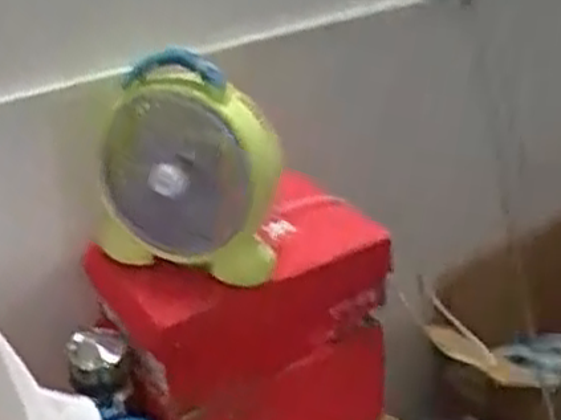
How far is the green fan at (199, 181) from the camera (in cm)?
110.3
